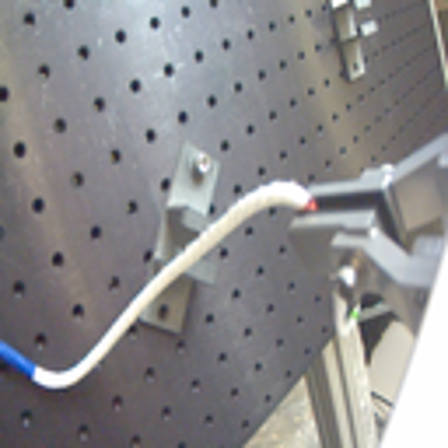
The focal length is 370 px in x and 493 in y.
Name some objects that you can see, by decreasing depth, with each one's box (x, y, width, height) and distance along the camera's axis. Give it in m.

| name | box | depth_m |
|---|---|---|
| grey metal bracket | [329, 0, 49, 80] | 0.324 |
| grey metal bracket | [140, 144, 80, 188] | 0.230 |

